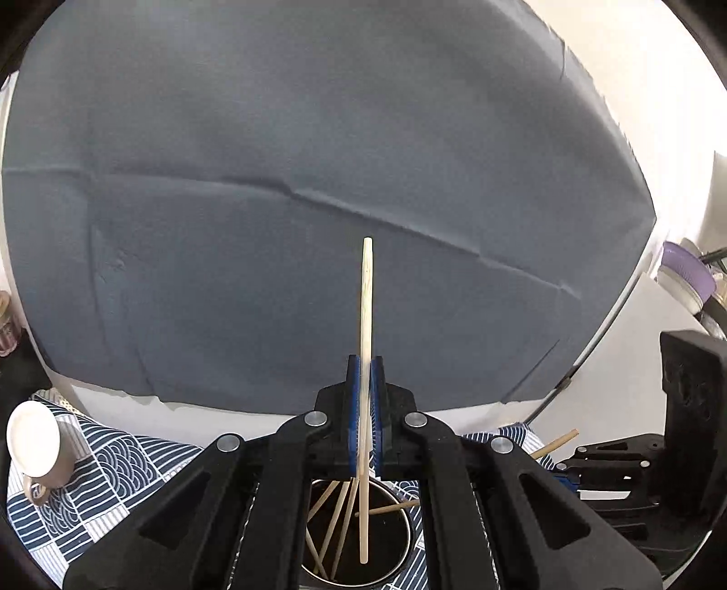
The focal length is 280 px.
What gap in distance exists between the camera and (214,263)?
218mm

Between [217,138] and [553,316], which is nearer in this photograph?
[217,138]

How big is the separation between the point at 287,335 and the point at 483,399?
447 millimetres

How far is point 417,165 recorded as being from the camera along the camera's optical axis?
0.22 meters

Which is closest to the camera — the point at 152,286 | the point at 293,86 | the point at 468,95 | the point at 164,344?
the point at 293,86

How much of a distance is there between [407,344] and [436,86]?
0.935 feet

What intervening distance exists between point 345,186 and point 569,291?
0.42 metres

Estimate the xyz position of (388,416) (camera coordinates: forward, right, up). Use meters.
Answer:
(0.081, 0.008, -0.038)

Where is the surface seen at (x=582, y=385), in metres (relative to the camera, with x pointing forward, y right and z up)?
(0.619, 0.667, -0.277)

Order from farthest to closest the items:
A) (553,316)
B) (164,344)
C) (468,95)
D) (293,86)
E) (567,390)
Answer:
1. (567,390)
2. (553,316)
3. (164,344)
4. (468,95)
5. (293,86)

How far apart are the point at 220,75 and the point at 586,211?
464 millimetres

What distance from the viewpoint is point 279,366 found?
0.31 meters

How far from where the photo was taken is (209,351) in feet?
0.90

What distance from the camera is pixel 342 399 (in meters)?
0.09

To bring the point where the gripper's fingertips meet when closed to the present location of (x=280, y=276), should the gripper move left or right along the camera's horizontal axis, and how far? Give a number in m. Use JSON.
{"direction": "left", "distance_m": 0.074}

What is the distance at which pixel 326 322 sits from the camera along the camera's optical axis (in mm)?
288

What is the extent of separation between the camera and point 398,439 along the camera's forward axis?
0.241 ft

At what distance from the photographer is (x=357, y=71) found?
16.1cm

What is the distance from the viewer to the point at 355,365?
11.2 centimetres

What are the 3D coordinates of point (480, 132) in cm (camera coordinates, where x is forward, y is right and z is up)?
(21.0, 10.9, 15.0)

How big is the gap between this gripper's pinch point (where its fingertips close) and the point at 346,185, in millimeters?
147

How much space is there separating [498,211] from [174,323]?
359mm

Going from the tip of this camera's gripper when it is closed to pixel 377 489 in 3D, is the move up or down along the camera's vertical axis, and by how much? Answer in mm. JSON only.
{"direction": "down", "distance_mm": 126}

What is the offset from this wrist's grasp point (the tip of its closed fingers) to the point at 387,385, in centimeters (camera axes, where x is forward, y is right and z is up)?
(-3.3, 0.9, 0.2)

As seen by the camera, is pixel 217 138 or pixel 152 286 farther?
pixel 152 286

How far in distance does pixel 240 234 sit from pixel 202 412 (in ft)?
0.92
